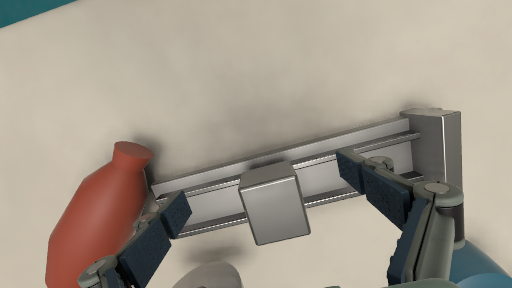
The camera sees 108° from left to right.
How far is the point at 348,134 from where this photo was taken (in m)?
0.22

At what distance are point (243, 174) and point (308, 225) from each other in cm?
8.5

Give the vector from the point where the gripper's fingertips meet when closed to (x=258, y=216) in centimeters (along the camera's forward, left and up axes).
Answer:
(1.9, 0.1, -3.7)

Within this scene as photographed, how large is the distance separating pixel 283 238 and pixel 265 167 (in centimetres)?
7.5

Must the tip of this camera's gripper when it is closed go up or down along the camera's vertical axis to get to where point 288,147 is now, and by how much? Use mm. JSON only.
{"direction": "up", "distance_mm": 31}

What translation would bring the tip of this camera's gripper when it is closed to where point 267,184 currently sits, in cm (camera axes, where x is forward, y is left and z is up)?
(1.0, -0.7, -0.3)

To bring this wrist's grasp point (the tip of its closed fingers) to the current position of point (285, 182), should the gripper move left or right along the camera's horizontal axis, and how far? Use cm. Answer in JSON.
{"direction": "right", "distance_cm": 2.4}

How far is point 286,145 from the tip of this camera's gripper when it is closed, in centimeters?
8.5

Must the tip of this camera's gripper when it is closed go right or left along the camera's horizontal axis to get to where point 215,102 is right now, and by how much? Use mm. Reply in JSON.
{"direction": "left", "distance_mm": 53}

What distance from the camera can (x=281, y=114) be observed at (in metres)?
0.23

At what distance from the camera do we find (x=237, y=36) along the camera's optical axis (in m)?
0.21

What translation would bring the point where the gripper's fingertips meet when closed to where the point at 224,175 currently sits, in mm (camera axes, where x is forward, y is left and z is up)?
(65, 43, -4)

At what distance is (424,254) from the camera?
0.06 m

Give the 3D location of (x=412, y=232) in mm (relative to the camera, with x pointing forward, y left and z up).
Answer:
(66, -55, -31)

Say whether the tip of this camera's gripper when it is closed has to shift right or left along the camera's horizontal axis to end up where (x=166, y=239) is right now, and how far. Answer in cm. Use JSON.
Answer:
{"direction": "left", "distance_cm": 6.7}

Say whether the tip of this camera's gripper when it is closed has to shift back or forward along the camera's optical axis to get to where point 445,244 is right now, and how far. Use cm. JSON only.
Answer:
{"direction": "back", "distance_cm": 10.1}

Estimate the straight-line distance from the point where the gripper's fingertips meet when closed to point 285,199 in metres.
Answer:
0.03

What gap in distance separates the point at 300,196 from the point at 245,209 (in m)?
0.06

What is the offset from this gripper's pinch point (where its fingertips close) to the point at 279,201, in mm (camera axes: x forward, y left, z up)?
(14, -19, -20)

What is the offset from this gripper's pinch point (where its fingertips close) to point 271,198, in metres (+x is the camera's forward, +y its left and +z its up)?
(0.014, -0.011, -0.017)
